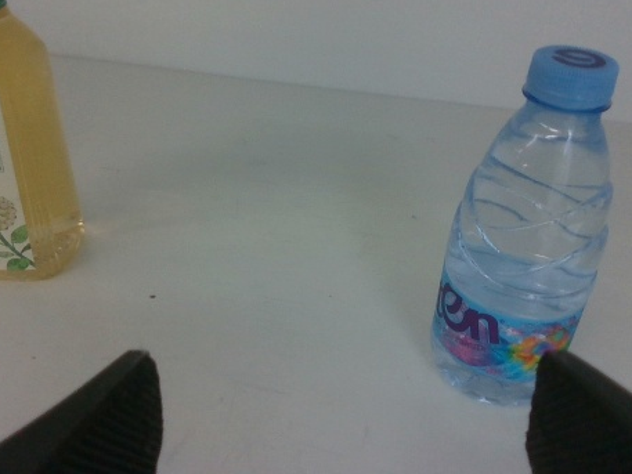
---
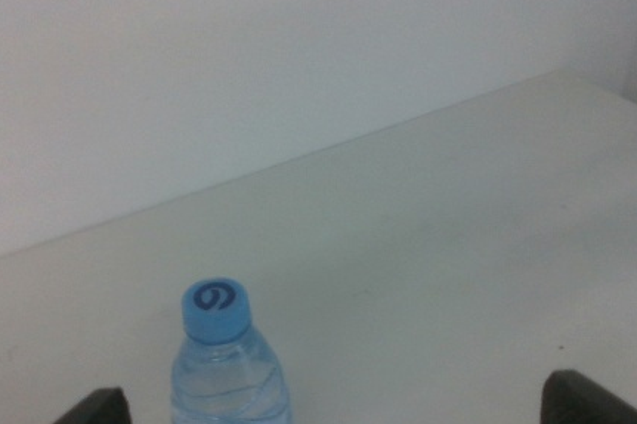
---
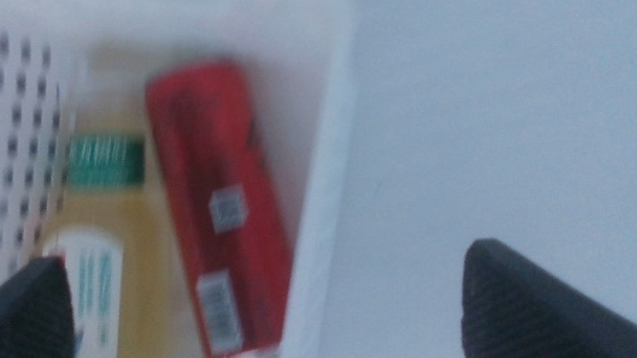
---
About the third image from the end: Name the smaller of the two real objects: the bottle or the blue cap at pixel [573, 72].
The blue cap
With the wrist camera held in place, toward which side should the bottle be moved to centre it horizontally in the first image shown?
Left
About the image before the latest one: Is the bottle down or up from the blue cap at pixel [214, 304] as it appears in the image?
Down
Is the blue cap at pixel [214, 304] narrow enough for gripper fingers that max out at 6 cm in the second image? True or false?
True
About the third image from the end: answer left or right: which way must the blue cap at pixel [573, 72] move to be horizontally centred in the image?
Left
